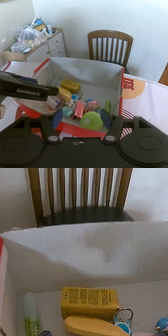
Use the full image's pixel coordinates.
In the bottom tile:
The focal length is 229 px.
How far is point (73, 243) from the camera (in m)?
0.270
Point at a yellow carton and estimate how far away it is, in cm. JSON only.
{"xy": [89, 301], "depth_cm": 27.8}
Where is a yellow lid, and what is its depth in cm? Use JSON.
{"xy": [89, 327], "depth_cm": 24.3}
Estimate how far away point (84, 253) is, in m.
0.285
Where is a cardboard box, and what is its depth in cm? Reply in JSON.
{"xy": [100, 259], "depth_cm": 29.8}
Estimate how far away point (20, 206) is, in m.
0.966
